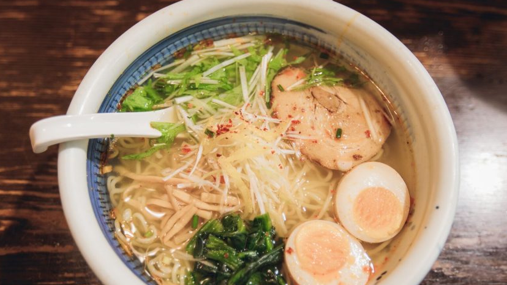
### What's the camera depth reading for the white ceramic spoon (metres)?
0.255

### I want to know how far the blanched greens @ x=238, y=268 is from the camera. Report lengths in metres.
0.275

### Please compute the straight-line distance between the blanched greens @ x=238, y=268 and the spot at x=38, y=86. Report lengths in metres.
0.211

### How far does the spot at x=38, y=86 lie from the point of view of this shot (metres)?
0.357

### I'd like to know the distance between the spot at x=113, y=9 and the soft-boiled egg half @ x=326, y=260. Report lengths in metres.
0.262

